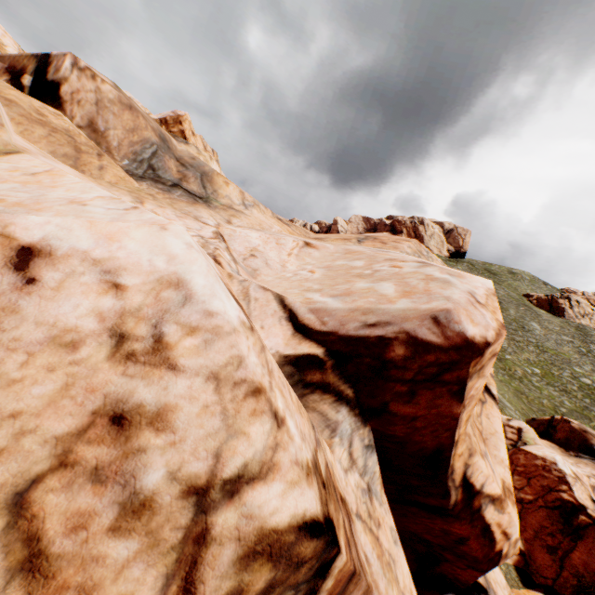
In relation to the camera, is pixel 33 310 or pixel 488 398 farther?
pixel 488 398

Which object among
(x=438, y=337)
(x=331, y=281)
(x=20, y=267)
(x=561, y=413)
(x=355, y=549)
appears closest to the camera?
(x=20, y=267)

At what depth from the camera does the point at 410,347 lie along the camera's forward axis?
5.82 m

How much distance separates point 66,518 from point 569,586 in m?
22.1

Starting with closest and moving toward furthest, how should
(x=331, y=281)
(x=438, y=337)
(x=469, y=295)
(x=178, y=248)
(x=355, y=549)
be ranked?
(x=178, y=248) → (x=355, y=549) → (x=438, y=337) → (x=469, y=295) → (x=331, y=281)

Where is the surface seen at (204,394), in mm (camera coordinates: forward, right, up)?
(3207, -997, -1047)

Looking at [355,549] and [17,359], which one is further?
[355,549]

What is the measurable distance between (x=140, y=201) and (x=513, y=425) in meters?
29.3

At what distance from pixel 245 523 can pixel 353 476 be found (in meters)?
3.11

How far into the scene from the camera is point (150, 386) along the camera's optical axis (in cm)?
300

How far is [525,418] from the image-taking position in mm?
28266

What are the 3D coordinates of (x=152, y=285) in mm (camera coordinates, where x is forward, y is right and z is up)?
(3406, -1655, 133)

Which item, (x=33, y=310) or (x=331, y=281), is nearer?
(x=33, y=310)

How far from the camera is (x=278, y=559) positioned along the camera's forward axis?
2.96 meters

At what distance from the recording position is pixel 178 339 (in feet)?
10.8

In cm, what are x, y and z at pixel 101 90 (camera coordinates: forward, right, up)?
(1087, -715, 756)

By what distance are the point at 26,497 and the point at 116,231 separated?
2603mm

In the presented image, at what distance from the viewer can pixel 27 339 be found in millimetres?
2715

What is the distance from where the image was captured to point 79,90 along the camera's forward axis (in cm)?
1052

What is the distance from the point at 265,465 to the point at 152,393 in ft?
4.64

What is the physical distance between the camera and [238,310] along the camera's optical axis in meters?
4.05

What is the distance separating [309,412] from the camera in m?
5.59

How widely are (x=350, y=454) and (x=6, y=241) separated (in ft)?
19.1
